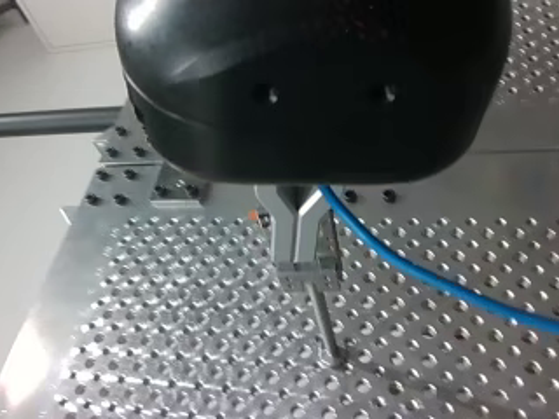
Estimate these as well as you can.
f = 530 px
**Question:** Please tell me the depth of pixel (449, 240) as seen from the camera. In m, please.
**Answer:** 0.393 m

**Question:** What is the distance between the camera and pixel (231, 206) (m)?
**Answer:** 0.455 m

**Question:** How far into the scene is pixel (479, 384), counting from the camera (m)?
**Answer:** 0.328 m

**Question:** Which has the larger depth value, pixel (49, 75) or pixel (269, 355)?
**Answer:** pixel (49, 75)

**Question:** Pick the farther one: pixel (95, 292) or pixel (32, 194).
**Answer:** pixel (32, 194)

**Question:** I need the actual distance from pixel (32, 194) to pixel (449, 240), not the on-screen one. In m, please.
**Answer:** 1.508 m

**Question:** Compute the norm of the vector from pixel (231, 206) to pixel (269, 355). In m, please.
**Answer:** 0.141 m

